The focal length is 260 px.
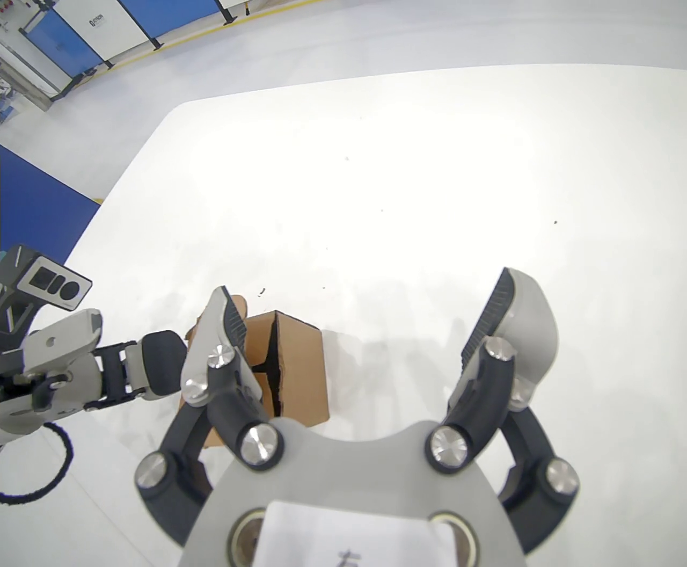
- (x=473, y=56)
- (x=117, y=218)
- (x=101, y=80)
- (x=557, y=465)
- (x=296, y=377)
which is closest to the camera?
(x=557, y=465)

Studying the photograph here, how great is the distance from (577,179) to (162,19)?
15.624ft

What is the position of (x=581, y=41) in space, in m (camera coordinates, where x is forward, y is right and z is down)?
(1.231, 1.196, -1.238)

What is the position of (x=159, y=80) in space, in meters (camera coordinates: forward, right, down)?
(2.531, -2.105, -2.103)

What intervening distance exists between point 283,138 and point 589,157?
39.8 centimetres

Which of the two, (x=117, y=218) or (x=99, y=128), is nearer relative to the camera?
(x=117, y=218)

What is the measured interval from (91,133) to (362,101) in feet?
12.472

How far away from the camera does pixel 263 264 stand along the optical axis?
12.27 inches

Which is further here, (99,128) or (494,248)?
(99,128)

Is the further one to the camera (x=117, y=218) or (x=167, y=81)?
(x=167, y=81)

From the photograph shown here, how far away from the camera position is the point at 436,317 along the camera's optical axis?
0.235 meters

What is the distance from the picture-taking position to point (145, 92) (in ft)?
8.193

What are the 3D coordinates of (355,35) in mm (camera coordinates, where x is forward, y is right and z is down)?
(1799, 7, -1765)

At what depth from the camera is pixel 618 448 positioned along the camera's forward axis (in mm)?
166

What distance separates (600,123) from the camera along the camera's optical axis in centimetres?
26.7

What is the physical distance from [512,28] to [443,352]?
2.093 meters

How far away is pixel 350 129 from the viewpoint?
0.370m

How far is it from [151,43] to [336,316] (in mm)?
5120

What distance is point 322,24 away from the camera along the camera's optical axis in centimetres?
200.7

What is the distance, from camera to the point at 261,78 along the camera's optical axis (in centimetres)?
190.3

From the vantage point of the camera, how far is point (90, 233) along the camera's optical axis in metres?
0.460

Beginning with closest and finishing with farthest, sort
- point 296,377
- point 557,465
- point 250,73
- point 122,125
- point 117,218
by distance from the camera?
1. point 557,465
2. point 296,377
3. point 117,218
4. point 250,73
5. point 122,125

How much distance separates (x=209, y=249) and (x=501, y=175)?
1.226ft
